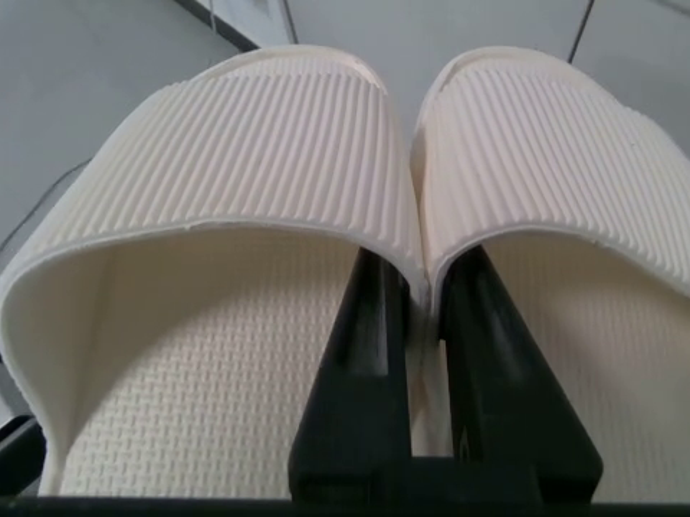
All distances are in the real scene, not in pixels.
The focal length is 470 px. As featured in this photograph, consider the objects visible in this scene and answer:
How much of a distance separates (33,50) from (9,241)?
64.4 centimetres

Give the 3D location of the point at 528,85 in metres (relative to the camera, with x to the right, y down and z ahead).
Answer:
(0.061, -0.058, 0.151)

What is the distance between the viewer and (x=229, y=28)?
4.439 feet

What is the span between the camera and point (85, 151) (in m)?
1.340

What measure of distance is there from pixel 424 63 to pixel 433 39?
0.028 meters

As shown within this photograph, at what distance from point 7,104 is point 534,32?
1.650 meters

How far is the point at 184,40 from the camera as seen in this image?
141.5 cm

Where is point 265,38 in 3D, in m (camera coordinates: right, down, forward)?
(-0.206, -0.574, 1.227)

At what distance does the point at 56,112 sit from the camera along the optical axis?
1.409 m

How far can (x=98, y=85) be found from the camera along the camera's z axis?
1.417 metres

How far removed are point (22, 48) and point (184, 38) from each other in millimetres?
533

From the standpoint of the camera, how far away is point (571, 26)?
0.812ft

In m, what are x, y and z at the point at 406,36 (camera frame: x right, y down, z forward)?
(0.047, -0.173, 0.359)

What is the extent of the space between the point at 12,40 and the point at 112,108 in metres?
0.486

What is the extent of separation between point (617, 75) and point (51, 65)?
5.510 feet

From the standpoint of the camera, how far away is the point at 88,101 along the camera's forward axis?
140.2cm

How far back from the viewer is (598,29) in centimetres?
23.7

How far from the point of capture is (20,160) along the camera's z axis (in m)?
1.373
